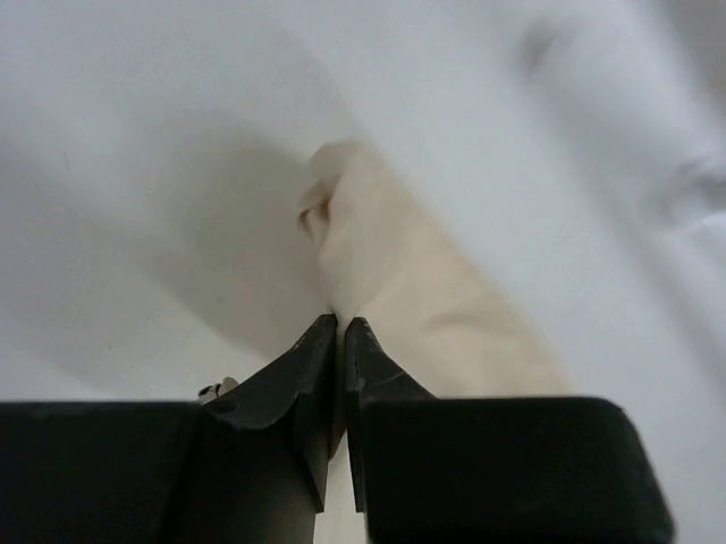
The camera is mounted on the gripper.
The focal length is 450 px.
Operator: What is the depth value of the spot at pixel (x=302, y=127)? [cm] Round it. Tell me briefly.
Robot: Relative to the camera, the spot at pixel (x=302, y=127) sits at a depth of 24cm.
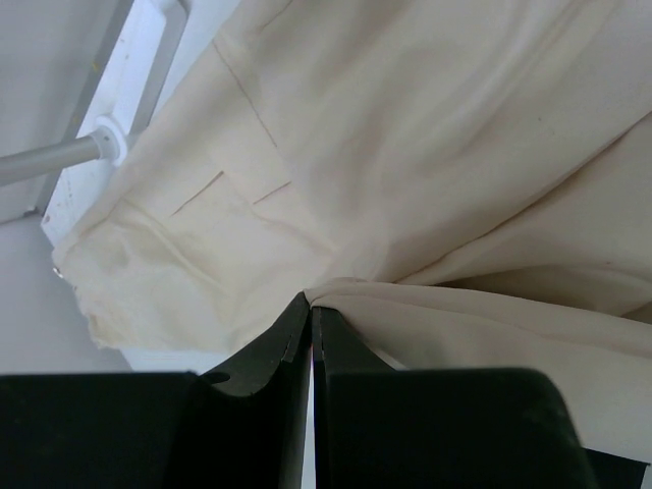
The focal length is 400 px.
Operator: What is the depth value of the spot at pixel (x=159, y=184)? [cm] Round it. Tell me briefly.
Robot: Relative to the camera, the spot at pixel (x=159, y=184) sits at a depth of 43cm.
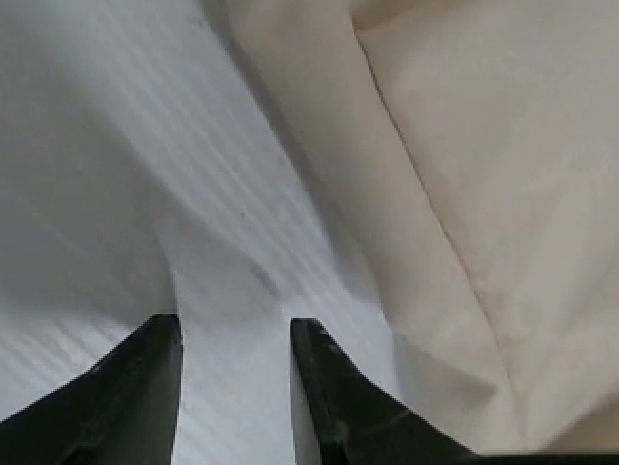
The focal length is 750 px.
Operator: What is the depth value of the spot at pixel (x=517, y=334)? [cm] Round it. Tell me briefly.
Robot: Relative to the camera, the spot at pixel (x=517, y=334) sits at a depth of 17cm.
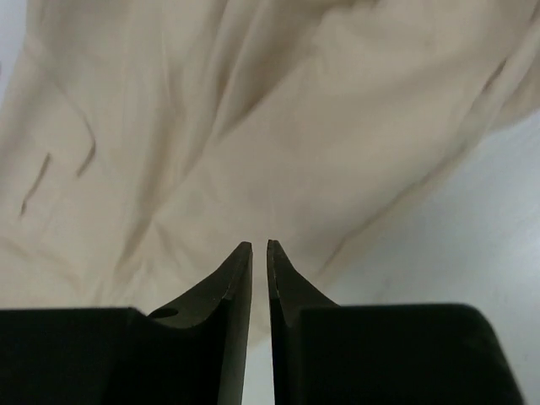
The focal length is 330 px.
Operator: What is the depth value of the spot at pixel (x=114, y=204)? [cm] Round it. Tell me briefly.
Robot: Relative to the camera, the spot at pixel (x=114, y=204) sits at a depth of 33cm.
